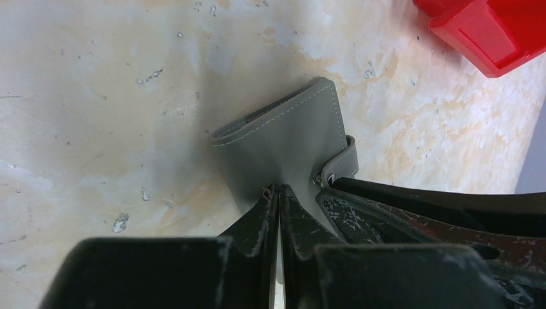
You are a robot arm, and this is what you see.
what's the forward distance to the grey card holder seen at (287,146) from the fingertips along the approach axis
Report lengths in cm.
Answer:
1.5 centimetres
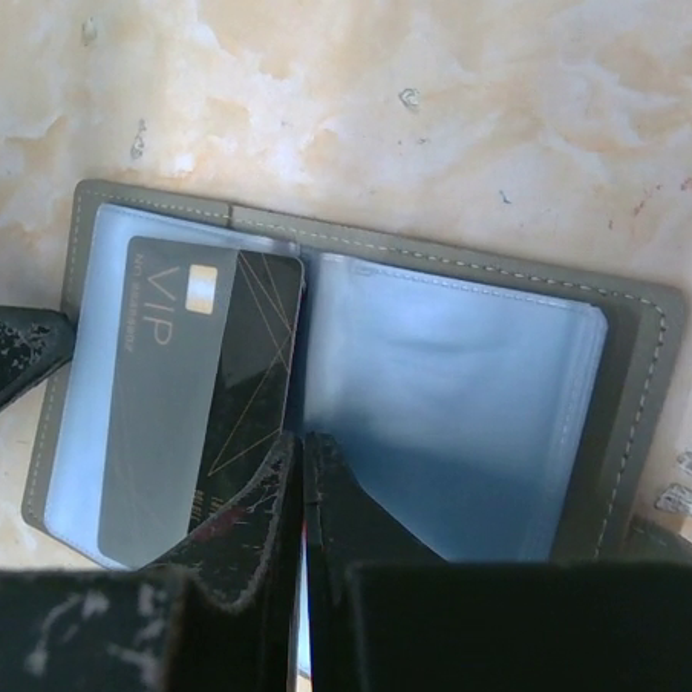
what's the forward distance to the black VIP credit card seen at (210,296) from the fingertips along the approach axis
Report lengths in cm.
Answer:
3.3 centimetres
